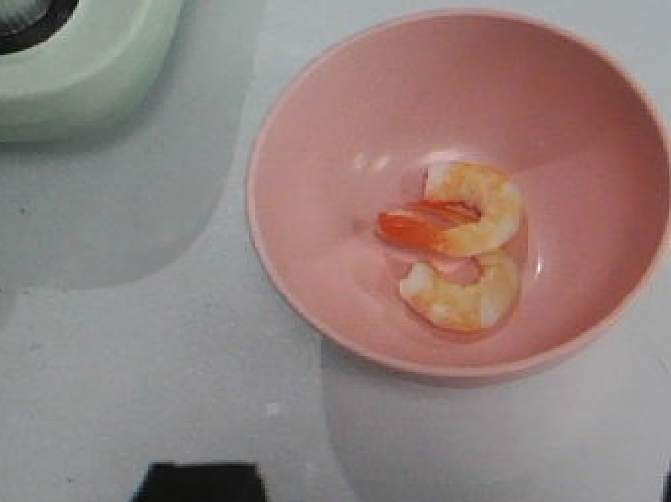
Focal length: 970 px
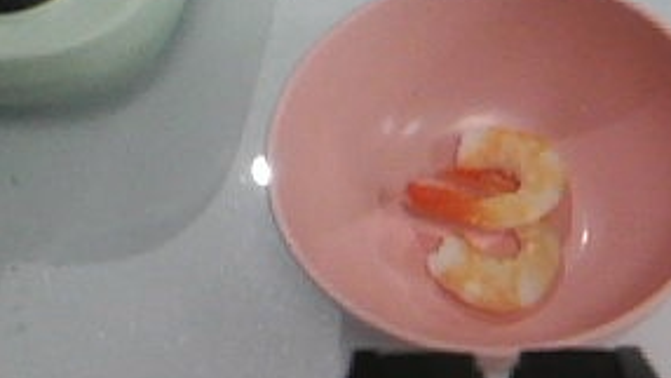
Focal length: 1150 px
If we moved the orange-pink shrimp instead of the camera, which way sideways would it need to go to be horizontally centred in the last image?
left
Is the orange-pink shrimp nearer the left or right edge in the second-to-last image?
right
